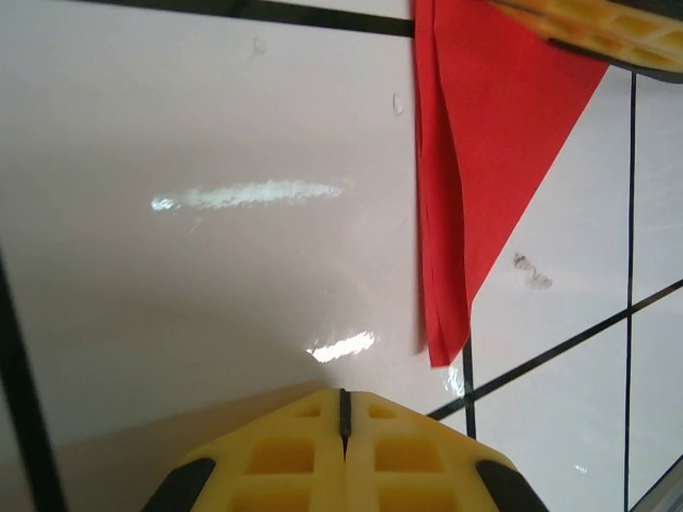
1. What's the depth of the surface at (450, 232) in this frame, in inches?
Roughly 4.4 inches.
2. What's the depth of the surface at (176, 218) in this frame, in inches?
Roughly 3.0 inches.
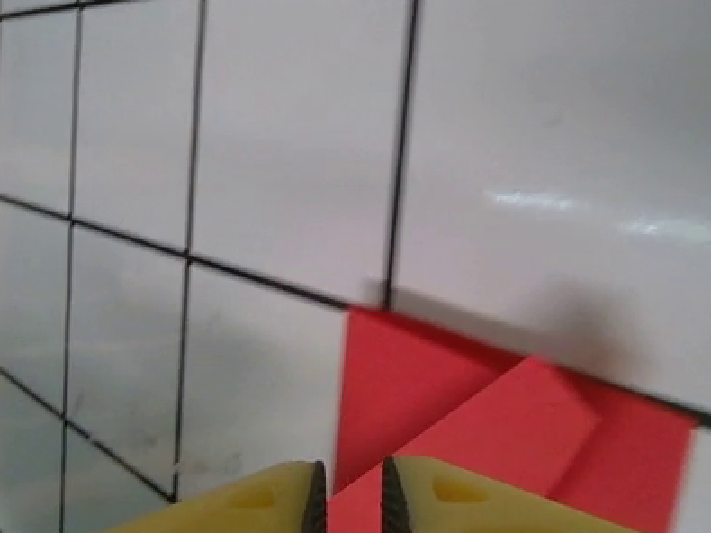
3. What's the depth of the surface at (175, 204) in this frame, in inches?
Roughly 10.8 inches.
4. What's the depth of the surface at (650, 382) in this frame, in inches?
Roughly 6.0 inches.
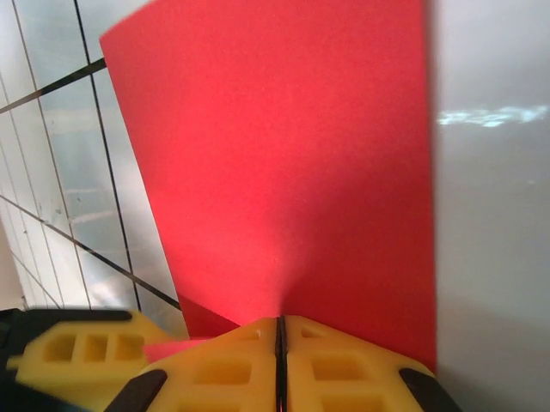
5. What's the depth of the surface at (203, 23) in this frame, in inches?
Roughly 3.3 inches.
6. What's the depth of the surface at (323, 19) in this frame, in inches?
Roughly 2.4 inches.
